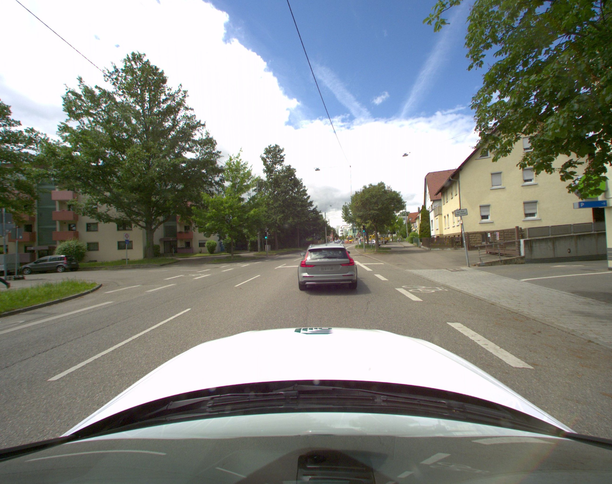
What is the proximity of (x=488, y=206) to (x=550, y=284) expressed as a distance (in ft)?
58.5

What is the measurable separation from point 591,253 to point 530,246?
4309 mm

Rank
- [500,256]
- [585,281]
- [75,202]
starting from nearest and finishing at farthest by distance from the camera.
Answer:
1. [585,281]
2. [500,256]
3. [75,202]

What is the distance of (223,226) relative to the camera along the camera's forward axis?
22847 millimetres

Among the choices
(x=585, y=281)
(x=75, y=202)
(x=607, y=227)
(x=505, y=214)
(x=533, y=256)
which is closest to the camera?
(x=585, y=281)

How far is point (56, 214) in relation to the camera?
1212 inches

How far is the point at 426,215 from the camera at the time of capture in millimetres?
39075

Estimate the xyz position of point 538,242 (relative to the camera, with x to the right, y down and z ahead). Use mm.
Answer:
(12151, 109, 12206)

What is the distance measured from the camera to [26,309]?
6.51 m

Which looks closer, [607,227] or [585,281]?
[585,281]

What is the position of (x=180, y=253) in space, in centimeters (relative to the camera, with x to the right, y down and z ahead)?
(-2209, 211, 3908)

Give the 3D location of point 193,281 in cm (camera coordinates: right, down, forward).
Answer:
(-561, 192, 1099)

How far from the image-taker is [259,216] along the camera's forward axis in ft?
83.6

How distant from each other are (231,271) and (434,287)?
1171 centimetres

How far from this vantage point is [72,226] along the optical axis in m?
33.3

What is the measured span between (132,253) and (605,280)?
43.3 metres

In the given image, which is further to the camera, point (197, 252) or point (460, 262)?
point (197, 252)

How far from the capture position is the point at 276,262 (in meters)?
20.2

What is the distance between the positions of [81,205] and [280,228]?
1033 inches

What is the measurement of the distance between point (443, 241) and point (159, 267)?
1077 inches

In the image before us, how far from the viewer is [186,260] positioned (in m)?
30.0

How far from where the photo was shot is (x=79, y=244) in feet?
104

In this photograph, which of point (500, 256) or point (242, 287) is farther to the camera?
point (500, 256)
